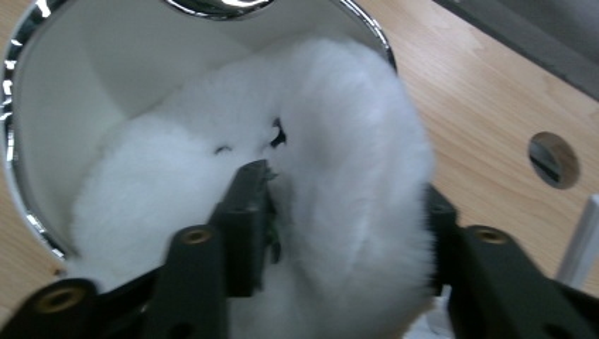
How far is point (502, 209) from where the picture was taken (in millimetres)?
221

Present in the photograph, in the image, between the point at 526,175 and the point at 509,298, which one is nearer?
the point at 509,298

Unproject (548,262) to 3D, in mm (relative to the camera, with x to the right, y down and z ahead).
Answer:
(178, 65, 216)

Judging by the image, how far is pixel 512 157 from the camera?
0.238 meters

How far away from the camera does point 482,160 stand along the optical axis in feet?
0.758

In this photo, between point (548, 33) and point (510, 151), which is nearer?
point (510, 151)

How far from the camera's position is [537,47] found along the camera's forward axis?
4.013 ft

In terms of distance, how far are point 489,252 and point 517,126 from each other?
0.236 m

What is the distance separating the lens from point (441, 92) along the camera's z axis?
0.242 m

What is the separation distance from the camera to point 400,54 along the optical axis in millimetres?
245

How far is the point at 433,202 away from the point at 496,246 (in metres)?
0.018

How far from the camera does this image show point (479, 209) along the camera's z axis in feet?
0.713

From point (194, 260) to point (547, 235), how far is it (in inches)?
10.27

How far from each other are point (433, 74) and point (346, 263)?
0.220 metres

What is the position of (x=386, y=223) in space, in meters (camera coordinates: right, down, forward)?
(0.023, 0.014, 0.079)

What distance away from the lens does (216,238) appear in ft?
0.228

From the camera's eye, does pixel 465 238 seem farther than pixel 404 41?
No
